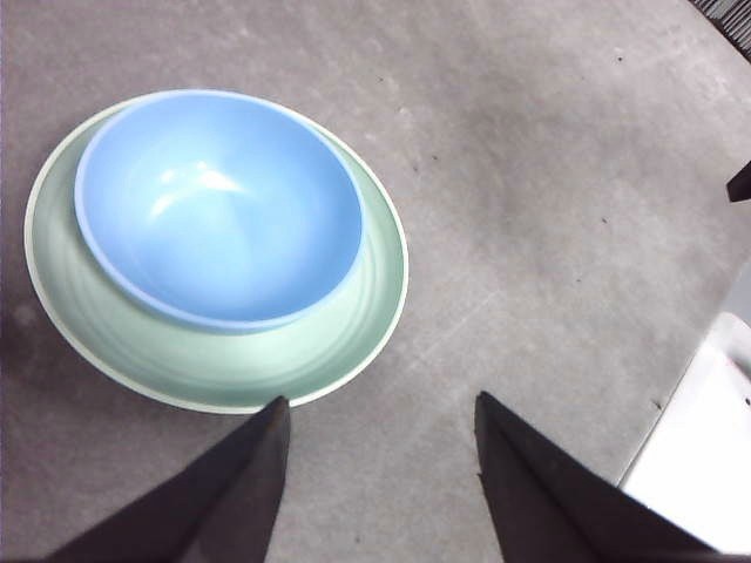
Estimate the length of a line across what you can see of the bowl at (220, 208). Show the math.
True span: about 14.7 cm
Opposite edges: (75, 211), (362, 211)
Span in the image = 362 - 75 = 287 px
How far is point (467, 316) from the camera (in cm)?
36.3
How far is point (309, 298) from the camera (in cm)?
29.2
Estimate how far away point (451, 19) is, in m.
0.51
